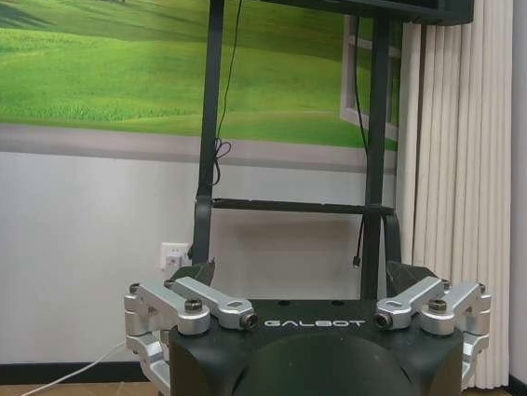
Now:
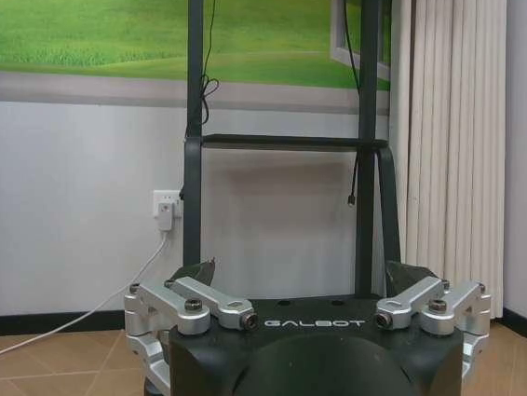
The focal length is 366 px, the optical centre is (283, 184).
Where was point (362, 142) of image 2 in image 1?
[368, 207]
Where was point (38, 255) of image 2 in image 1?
[45, 304]
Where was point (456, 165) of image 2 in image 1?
[462, 229]
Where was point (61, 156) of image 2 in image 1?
[75, 206]
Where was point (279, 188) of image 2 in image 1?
[286, 244]
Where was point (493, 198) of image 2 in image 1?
[498, 262]
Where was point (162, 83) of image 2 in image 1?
[176, 139]
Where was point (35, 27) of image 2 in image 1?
[60, 84]
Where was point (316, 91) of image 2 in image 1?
[325, 150]
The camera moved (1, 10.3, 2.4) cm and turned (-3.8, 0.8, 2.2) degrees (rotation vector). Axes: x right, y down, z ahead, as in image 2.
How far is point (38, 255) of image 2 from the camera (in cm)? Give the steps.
Same point in image 1: (45, 304)
Lens distortion: small
Without the rotation = (45, 304) rotated by (3.8, -0.8, -2.2) degrees = (47, 288)
Parallax in y = 288 − 255 = 33 px
Pixels from centre = 288 − 184 = 104 px
Depth = (focal length × move down − pixels from centre × move ahead) / parallax = (366 × 10.3 − 104 × 2.4) / 33 = (3769.8 − 249.6) / 33 = 3520.2 / 33 = 106.7 cm
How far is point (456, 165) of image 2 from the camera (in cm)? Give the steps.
Same point in image 1: (462, 229)
Lens distortion: small
Without the rotation = (462, 229) rotated by (3.8, -0.8, -2.2) degrees = (456, 198)
Parallax in y = 198 − 165 = 33 px
Pixels from centre = 198 − 184 = 14 px
Depth = (focal length × move down − pixels from centre × move ahead) / parallax = (366 × 10.3 − 14 × 2.4) / 33 = (3769.8 − 33.6) / 33 = 3736.2 / 33 = 113.2 cm
